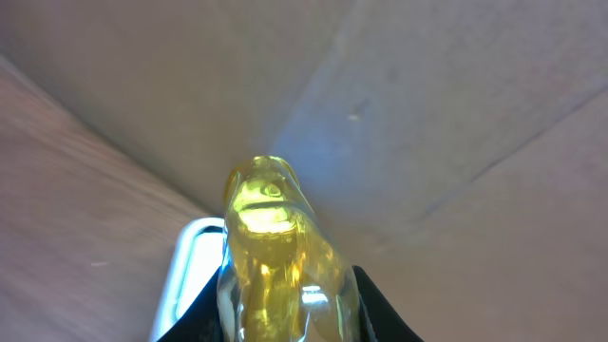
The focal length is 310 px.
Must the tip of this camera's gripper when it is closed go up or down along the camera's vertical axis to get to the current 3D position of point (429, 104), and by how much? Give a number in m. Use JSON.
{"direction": "up", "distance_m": 0.079}

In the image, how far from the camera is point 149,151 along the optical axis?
374 millimetres

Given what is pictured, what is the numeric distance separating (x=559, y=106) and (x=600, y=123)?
0.076 ft

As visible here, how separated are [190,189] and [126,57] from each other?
16.0cm

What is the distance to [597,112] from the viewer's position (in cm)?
17.2

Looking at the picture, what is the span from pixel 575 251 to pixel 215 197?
33.9 centimetres

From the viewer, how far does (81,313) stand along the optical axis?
26.6 centimetres

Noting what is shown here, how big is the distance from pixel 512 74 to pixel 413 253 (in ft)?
0.58

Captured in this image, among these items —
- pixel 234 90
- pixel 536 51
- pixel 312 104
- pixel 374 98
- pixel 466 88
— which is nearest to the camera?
pixel 536 51

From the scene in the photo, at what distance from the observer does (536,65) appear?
0.17m

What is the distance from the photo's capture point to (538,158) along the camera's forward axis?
0.20 metres

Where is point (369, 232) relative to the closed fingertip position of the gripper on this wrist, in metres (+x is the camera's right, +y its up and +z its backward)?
(0.066, -0.026, -0.205)

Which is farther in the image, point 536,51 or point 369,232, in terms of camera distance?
point 369,232

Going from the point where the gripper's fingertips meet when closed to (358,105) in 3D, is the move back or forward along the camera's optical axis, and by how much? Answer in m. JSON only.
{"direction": "forward", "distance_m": 0.134}

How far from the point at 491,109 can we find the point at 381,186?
0.333 feet

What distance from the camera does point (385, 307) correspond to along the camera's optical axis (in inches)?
2.68

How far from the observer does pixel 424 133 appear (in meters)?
0.22

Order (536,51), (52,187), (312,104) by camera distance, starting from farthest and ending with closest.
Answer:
(52,187) > (312,104) > (536,51)

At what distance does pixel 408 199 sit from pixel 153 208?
0.904 ft

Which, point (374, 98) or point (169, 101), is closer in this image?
point (374, 98)

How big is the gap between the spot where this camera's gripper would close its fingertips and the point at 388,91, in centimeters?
16.0

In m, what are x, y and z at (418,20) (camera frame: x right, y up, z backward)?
(0.069, 0.088, -0.181)

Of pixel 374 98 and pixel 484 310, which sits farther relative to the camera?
pixel 484 310

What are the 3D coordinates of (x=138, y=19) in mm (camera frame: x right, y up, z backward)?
(-142, 131, -266)

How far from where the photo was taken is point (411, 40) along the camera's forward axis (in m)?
0.19

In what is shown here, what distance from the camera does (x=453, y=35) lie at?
17.8 centimetres

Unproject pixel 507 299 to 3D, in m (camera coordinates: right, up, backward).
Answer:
(0.189, -0.119, -0.279)
